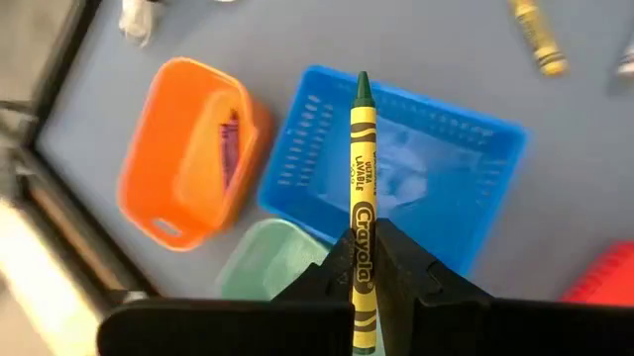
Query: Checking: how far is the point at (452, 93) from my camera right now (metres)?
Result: Approximately 0.250m
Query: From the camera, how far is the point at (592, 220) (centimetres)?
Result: Approximately 21.6cm
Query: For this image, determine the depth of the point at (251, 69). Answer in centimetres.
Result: Approximately 31.9cm
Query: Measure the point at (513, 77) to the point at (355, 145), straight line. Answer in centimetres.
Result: Approximately 19.7cm
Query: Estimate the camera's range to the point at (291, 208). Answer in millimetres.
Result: Approximately 250mm
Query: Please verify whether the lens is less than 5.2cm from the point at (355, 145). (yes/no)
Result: No
